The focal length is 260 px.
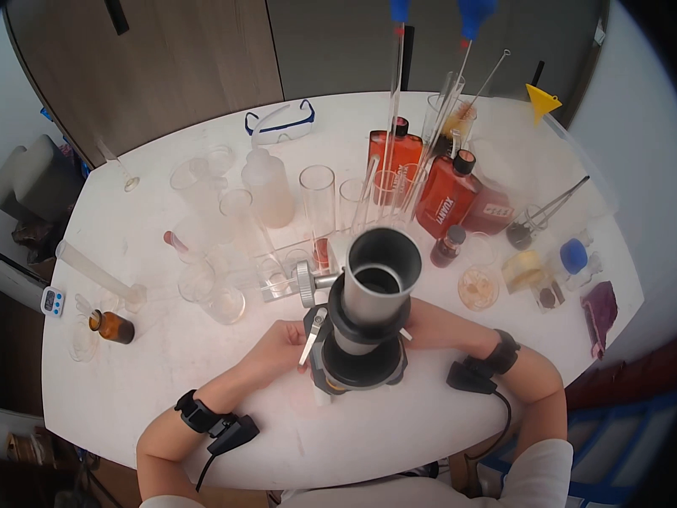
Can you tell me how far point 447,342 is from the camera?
0.24m

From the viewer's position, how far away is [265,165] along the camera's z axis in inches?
12.52

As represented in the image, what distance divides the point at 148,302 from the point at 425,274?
437 mm

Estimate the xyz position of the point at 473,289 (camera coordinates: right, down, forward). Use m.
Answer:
(0.205, 0.052, 0.354)

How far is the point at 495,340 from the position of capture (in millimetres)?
240

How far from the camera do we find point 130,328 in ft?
0.99

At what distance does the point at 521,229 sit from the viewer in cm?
38.9

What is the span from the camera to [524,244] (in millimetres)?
380

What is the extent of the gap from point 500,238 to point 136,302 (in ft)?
2.07

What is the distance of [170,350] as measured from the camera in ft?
0.98

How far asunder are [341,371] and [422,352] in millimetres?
159

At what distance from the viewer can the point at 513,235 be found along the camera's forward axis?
15.23 inches

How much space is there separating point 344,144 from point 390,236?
10.45 inches

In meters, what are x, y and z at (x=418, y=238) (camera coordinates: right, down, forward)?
(0.125, -0.024, 0.395)

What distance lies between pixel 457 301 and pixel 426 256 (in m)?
0.08

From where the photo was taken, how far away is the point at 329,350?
18.3cm

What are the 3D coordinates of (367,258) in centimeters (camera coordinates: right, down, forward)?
(4.0, 0.6, 36.5)
